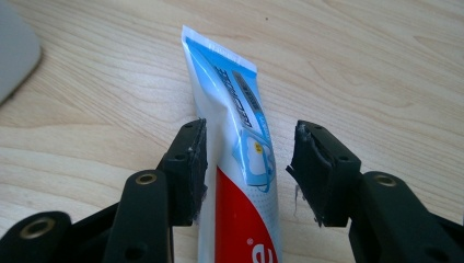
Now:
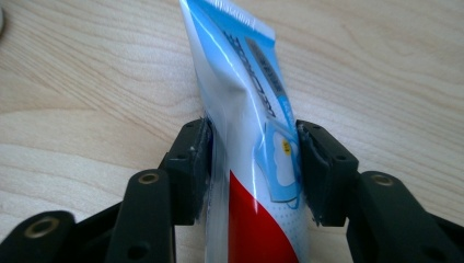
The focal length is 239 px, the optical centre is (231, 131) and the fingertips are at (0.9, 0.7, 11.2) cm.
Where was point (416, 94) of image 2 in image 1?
[366, 115]
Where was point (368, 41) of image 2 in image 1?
[328, 74]
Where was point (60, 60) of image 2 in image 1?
[84, 86]
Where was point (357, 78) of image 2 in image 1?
[320, 102]
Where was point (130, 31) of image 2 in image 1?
[141, 63]
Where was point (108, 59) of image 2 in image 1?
[124, 85]
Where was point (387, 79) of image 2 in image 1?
[344, 103]
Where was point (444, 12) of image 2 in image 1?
[385, 54]
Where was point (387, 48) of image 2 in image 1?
[343, 80]
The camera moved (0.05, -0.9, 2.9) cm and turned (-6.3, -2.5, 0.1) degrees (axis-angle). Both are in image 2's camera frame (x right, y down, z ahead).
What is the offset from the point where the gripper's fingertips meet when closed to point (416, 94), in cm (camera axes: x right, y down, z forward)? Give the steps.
In image 1: (366, 115)
Lens distortion: small
With the camera's turn undone = (366, 115) rotated by (6.3, 2.5, -0.1) degrees = (382, 87)
Shift in x = 382 - 416 = -34 px
Pixels from centre = 382 - 231 = 151 px
Depth = (focal length * move right - pixels from centre * move ahead) / shift = (239 * 0.05 - 151 * 2.9) / (-34) = (11.95 - 437.9) / (-34) = -425.95 / (-34) = 12.5 cm
Right of the camera = (x - centre x) * depth / focal length = (416 - 231) * 12.5 / 239 = 9.7 cm
Down from the camera = (y - centre y) * depth / focal length = (94 - 131) * 12.5 / 239 = -1.9 cm
From the fingertips = (right, down, depth) - fingertips = (9.7, -1.9, 12.5) - (0.9, 0.7, 11.2) = (8.8, -2.6, 1.3) cm
Between the fingers? no
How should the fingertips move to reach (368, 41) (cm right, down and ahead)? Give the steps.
In image 1: (328, 74)
Lens distortion: small
With the camera's turn undone = (328, 74) rotated by (6.3, 2.5, -0.1) degrees = (344, 44)
Shift in x = 344 - 368 = -24 px
Pixels from centre = 344 - 231 = 113 px
Depth = (focal length * move right - pixels from centre * move ahead) / shift = (239 * 0.05 - 113 * 2.9) / (-24) = (11.95 - 327.7) / (-24) = -315.75 / (-24) = 13.2 cm
Right of the camera = (x - centre x) * depth / focal length = (368 - 231) * 13.2 / 239 = 7.6 cm
Down from the camera = (y - centre y) * depth / focal length = (41 - 131) * 13.2 / 239 = -5.0 cm
From the fingertips = (right, down, depth) - fingertips = (7.6, -5.0, 13.2) - (0.9, 0.7, 11.2) = (6.7, -5.7, 2.0) cm
Between the fingers? no
